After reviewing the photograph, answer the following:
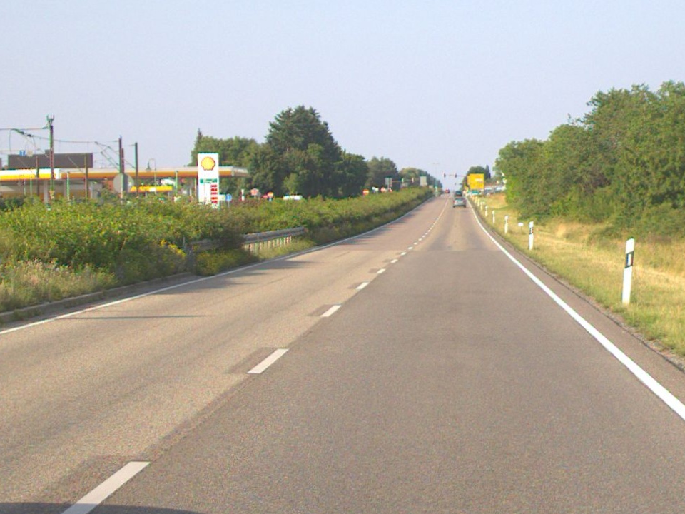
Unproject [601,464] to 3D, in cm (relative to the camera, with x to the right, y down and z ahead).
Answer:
(156, 125, 1471)

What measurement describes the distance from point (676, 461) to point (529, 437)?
167cm

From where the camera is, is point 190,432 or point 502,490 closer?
point 502,490

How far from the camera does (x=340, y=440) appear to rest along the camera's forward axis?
53.4 ft

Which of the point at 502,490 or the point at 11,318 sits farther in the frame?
the point at 11,318

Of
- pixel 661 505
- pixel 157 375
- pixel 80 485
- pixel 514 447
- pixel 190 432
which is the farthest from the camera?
pixel 157 375

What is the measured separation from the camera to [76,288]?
3682cm

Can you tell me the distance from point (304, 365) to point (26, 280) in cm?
1186

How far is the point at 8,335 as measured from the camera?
28574mm

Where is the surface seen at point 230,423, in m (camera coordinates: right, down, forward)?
(-0.79, 1.18, 17.51)

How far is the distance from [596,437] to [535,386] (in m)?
4.56

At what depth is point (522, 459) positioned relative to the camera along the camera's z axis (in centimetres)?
1496

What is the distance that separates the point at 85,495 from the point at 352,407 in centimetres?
597

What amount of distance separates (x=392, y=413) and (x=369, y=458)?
3.33 m

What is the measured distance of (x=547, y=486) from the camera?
13.6 m

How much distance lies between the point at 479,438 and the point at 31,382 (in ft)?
20.3

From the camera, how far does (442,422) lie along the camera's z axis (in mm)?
17702

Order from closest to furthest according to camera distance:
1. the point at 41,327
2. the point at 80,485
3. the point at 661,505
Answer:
1. the point at 661,505
2. the point at 80,485
3. the point at 41,327

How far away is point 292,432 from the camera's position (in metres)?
16.8

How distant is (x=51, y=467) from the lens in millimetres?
14436

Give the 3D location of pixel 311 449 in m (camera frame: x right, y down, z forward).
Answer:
(-0.20, 1.23, 15.76)

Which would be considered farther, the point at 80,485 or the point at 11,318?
the point at 11,318

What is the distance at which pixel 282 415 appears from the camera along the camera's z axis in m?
18.2
